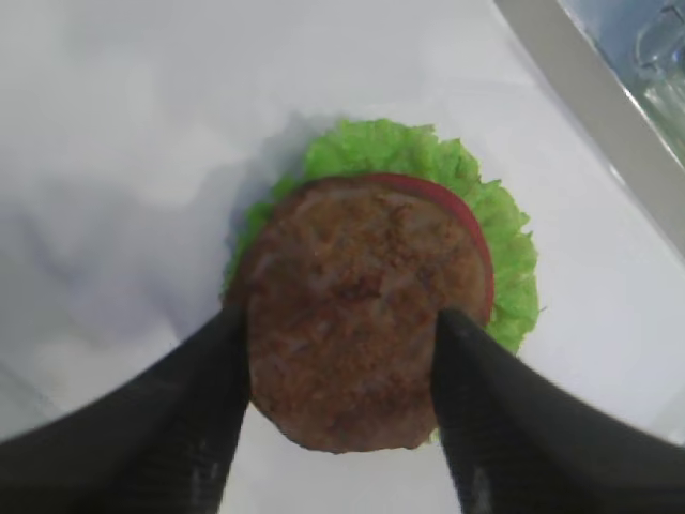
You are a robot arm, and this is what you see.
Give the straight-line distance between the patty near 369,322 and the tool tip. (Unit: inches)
approximately 1.4in

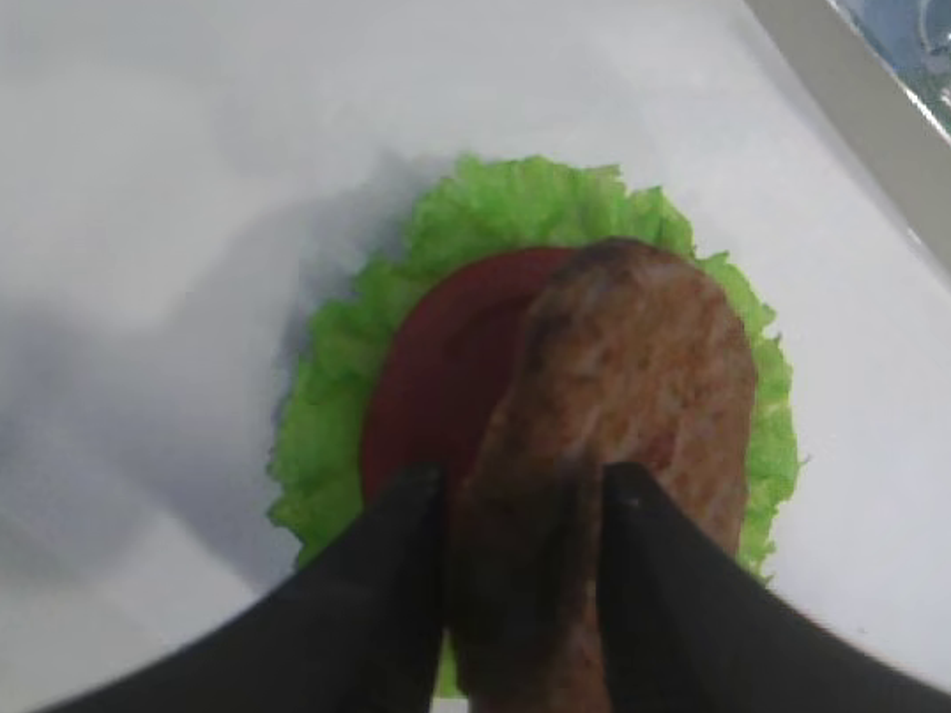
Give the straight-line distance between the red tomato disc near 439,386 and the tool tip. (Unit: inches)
approximately 2.2in

